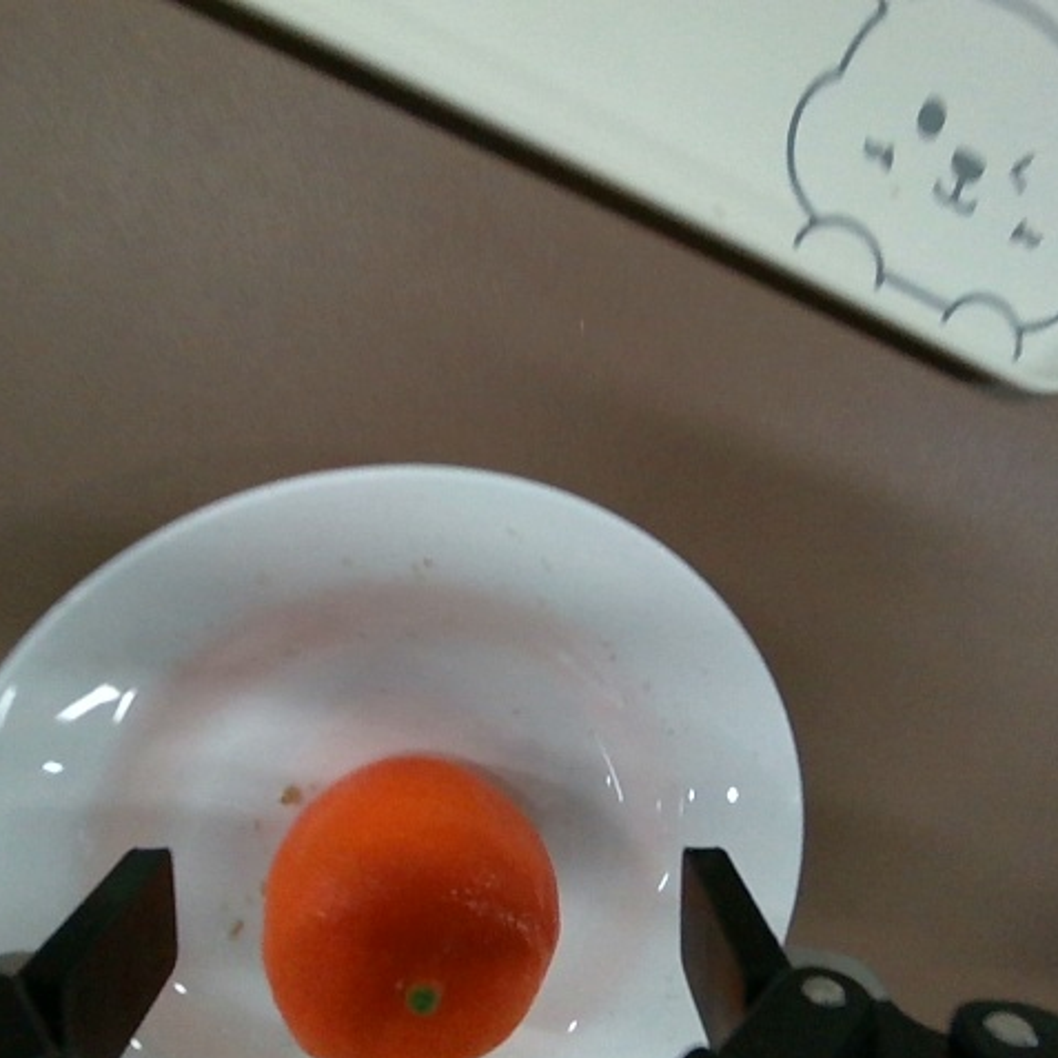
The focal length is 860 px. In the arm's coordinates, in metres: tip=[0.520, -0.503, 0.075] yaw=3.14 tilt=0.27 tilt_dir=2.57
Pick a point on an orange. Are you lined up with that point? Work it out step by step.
Orange: at (411, 910)
Where the gripper would land: (385, 713)
Gap right in the picture ≈ -0.002 m
Gap up in the picture ≈ -0.023 m
Picture right, in the arm's axes = (cos(yaw), sin(yaw)) = (cos(3.14), sin(3.14)) = (-1.000, 0.002)
Picture up, in the arm's axes = (-sin(yaw), cos(yaw)) = (-0.002, -1.000)
Move = gap right · picture right + gap up · picture up = -0.002 · (-1.000, 0.002) + (-0.023) · (-0.002, -1.000) = (0.002, 0.023) m
New position = tip + move = (0.520, -0.503) + (0.002, 0.023) = (0.522, -0.480) m
Distance to move = √(0.002² + 0.023²) = 0.023 m
Lined up (within 0.02 m)? 0.023 ≥ 0.02, so no
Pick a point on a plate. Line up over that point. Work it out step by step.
Plate: at (433, 577)
Where the gripper would land: (385, 713)
Gap right in the picture ≈ 0.012 m
Gap up in the picture ≈ 0.041 m
Picture right, in the arm's axes = (cos(yaw), sin(yaw)) = (cos(3.14), sin(3.14)) = (-1.000, 0.002)
Picture up, in the arm's axes = (-sin(yaw), cos(yaw)) = (-0.002, -1.000)
Move = gap right · picture right + gap up · picture up = 0.012 · (-1.000, 0.002) + 0.041 · (-0.002, -1.000) = (-0.012, -0.041) m
New position = tip + move = (0.520, -0.503) + (-0.012, -0.041) = (0.508, -0.544) m
Distance to move = √((-0.012)² + (-0.041)²) = 0.043 m
Already lined up (within 0.02 m)? 0.043 ≥ 0.02, so no
